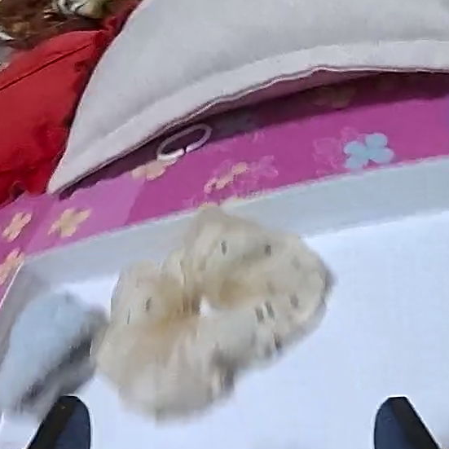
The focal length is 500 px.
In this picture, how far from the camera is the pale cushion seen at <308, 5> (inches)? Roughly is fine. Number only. 13
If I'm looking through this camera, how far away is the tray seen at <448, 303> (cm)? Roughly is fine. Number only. 23
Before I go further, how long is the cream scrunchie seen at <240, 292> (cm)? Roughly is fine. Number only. 12
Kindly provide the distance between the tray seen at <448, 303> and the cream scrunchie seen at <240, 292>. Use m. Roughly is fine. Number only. 0.11
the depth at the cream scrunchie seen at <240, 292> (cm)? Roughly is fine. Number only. 25
